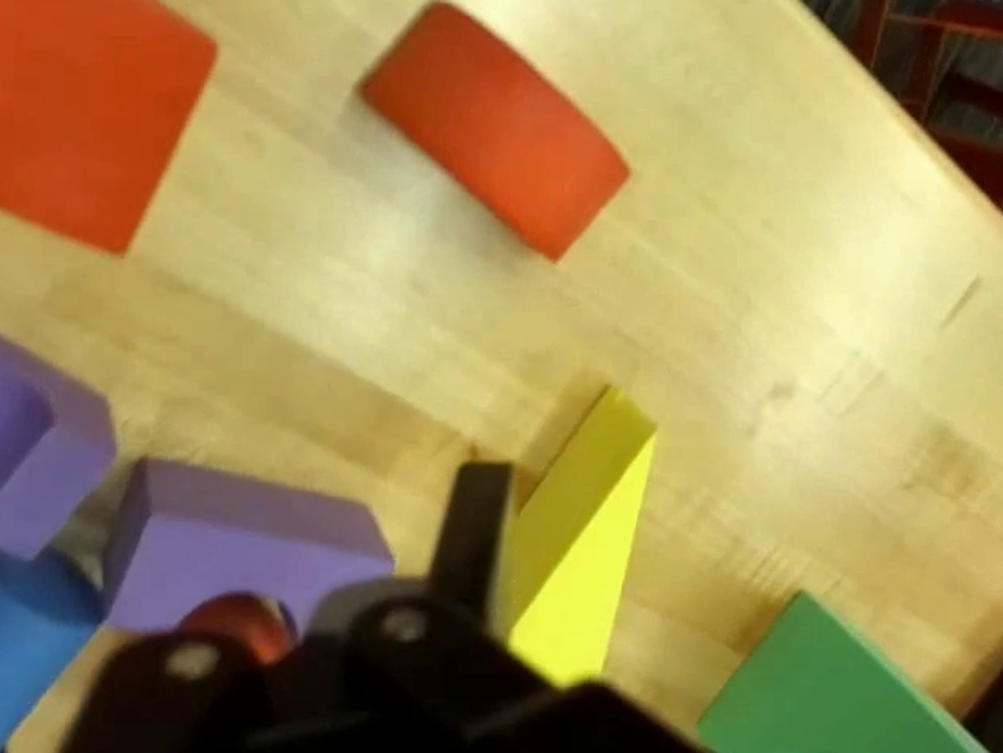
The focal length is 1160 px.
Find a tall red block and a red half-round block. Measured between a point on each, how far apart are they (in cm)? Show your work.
Tall red block: pixel (45, 76), depth ≈ 16.2 cm
Red half-round block: pixel (497, 130), depth ≈ 31.8 cm
Offset in the image plane ≈ 5.3 cm
Depth offset = 31.8 - 16.2 = 15.6 cm
Total distance = sqrt(offset in the image plane^2 + depth offset^2) = sqrt(5.3^2 + 15.6^2) = 16.5 cm
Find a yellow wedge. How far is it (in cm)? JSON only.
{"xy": [578, 549], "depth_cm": 37.2}
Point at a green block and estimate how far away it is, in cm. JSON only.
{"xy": [828, 700], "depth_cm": 46.5}
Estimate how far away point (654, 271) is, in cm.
40.2
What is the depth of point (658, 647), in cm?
47.4
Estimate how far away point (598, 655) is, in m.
0.389
